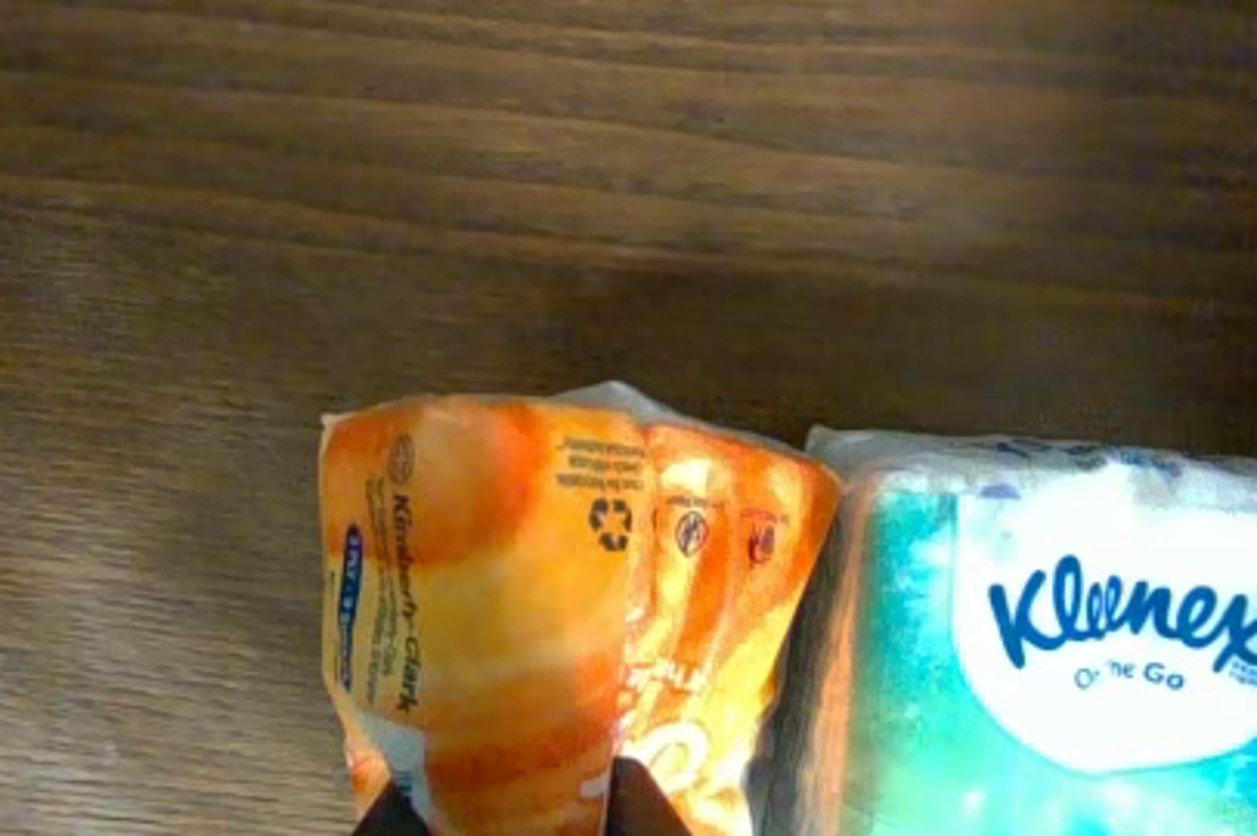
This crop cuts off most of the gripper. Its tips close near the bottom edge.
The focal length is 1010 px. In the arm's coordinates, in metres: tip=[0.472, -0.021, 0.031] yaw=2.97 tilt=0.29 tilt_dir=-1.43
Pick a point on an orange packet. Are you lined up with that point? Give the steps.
Orange packet: at (543, 599)
Spot straight below the gripper: (518, 815)
Offset right in the picture ≈ 0.003 m
Offset up in the picture ≈ 0.026 m
Picture right, in the arm's axes = (cos(yaw), sin(yaw)) = (cos(2.97), sin(2.97)) = (-0.985, 0.171)
Picture up, in the arm's axes = (-sin(yaw), cos(yaw)) = (-0.171, -0.985)
Move = offset right × picture right + offset up × picture up = 0.003 × (-0.985, 0.171) + 0.026 × (-0.171, -0.985) = (-0.007, -0.025) m
Target = tip + move = (0.472, -0.021) + (-0.007, -0.025) = (0.465, -0.046) m
Distance to move = √((-0.007)² + (-0.025)²) = 0.026 m
Lined up (within 0.02 m)? 0.026 ≥ 0.02, so no
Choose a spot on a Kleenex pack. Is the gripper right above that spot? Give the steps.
Kleenex pack: at (1100, 710)
Spot straight below the gripper: (518, 815)
Offset right in the picture ≈ 0.056 m
Offset up in the picture ≈ 0.009 m
Picture right, in the arm's axes = (cos(yaw), sin(yaw)) = (cos(2.97), sin(2.97)) = (-0.985, 0.171)
Picture up, in the arm's axes = (-sin(yaw), cos(yaw)) = (-0.171, -0.985)
Move = offset right × picture right + offset up × picture up = 0.056 × (-0.985, 0.171) + 0.009 × (-0.171, -0.985) = (-0.057, 0.001) m
Target = tip + move = (0.472, -0.021) + (-0.057, 0.001) = (0.415, -0.020) m
Distance to move = √((-0.057)² + 0.001²) = 0.057 m
Lined up (within 0.02 m)? 0.057 ≥ 0.02, so no
